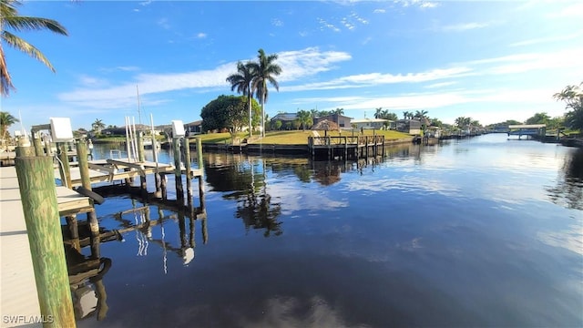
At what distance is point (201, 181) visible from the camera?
13.7 m

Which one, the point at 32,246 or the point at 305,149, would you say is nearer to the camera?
the point at 32,246

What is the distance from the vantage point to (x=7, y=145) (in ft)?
108

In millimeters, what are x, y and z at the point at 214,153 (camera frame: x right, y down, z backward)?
(-13973, -1902, -49906)

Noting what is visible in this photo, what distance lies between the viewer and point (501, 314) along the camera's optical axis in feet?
18.2

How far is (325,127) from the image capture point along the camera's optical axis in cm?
5006

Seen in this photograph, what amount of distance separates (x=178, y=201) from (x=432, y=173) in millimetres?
19761

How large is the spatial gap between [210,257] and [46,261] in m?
4.85

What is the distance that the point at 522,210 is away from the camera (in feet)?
40.7

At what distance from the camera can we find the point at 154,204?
563 inches

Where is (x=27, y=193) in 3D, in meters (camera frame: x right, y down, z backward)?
(-3.40, 0.38, -3.54)

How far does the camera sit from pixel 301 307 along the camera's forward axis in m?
5.81

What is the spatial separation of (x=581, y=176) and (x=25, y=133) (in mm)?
39297

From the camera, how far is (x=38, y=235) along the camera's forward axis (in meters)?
3.63

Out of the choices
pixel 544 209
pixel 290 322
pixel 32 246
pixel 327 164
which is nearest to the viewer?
pixel 32 246

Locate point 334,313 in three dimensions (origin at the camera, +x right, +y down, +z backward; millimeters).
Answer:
(886, 3068, -5629)

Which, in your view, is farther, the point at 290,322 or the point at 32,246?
the point at 290,322

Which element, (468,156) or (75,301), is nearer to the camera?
(75,301)

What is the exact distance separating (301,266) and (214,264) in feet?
7.97

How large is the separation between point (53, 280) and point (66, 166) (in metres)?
9.86

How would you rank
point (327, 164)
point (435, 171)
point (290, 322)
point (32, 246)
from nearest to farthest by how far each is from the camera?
point (32, 246), point (290, 322), point (435, 171), point (327, 164)

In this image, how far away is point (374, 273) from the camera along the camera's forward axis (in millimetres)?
7121

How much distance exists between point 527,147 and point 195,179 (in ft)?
213
